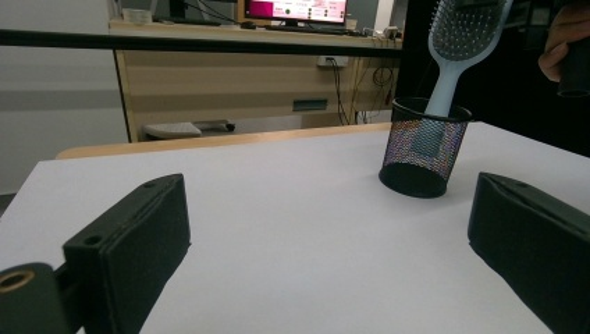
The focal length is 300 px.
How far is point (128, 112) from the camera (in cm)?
128.5
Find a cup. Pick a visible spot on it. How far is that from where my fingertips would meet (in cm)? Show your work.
Where the fingertips would meet: pixel (321, 187), depth ≈ 11.4 cm
Cup: pixel (425, 141), depth ≈ 32.7 cm
Forward = object depth − fingertip depth = 32.7 − 11.4 = 21.3 cm
Right of the fingertips ≈ 13.1 cm
Down from the fingertips ≈ -3.6 cm
Distance = √(forward² + right² + down²) = √(21.3² + 13.1² + (-3.6)²) = 25.3 cm
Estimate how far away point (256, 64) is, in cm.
144.6
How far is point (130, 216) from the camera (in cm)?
6.6
